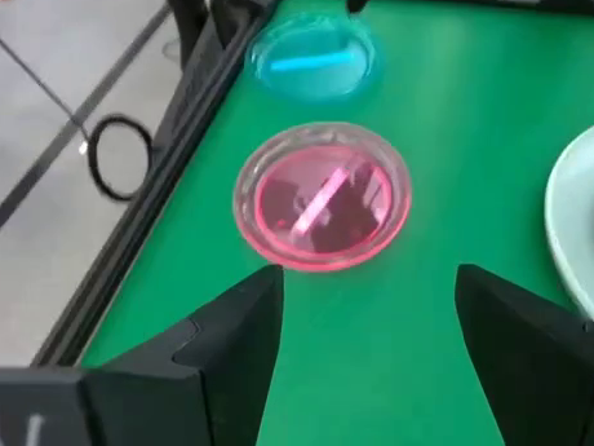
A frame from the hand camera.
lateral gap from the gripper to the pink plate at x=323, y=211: left: 2 centimeters
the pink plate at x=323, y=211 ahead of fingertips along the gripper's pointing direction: 26 centimeters
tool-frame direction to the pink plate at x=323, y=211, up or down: down
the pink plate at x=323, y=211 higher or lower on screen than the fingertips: higher
